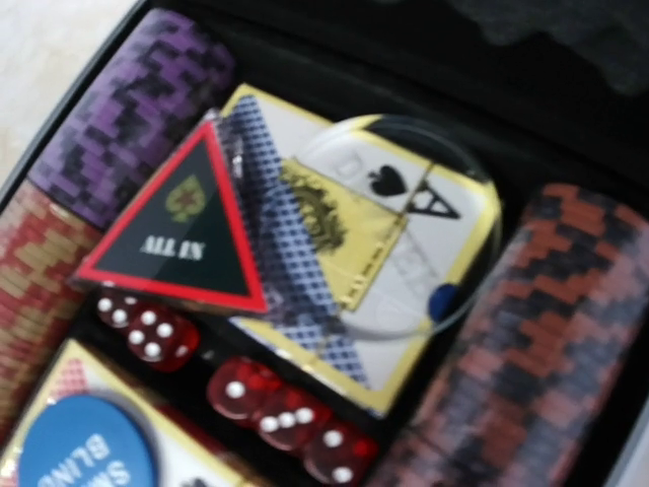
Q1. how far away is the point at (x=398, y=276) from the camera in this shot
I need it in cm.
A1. 12.8 centimetres

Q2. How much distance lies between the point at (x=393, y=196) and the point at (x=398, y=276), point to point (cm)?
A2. 2.1 centimetres

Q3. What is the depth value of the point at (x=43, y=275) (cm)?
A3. 14.2 centimetres

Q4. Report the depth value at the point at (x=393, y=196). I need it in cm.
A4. 13.3 centimetres

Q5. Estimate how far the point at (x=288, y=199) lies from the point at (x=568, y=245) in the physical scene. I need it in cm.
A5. 7.2 centimetres

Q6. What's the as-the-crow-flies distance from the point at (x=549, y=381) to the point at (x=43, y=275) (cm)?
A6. 13.8 centimetres

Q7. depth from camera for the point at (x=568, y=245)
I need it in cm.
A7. 11.0 centimetres

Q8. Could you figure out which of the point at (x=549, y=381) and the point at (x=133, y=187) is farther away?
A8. The point at (x=133, y=187)

